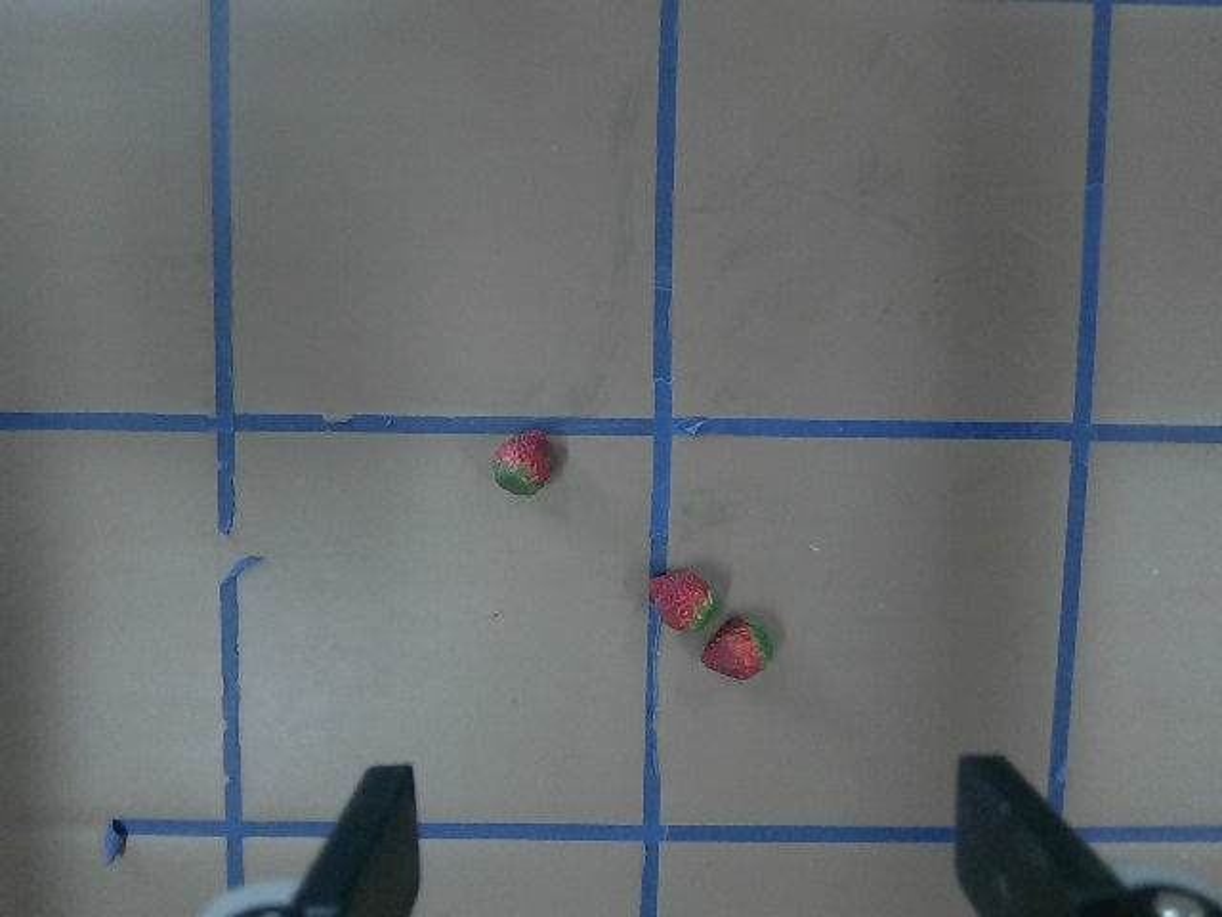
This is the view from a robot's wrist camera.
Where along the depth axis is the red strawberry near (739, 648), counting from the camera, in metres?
0.479 metres

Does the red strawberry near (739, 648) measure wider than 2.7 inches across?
no

